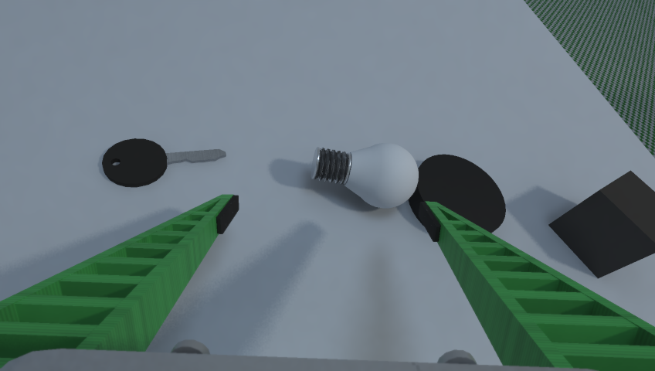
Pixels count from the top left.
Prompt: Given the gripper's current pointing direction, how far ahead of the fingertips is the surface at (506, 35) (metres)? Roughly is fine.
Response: 0.25

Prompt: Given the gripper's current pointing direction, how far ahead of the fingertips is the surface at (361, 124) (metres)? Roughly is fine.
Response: 0.10

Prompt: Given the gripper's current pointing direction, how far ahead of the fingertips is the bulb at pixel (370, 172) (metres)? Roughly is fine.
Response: 0.03

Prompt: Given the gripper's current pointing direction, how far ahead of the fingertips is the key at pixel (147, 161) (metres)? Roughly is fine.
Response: 0.03

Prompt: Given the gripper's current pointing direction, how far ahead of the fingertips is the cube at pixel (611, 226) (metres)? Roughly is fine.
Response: 0.04

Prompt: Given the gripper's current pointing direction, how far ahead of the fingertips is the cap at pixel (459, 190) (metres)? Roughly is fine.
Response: 0.05

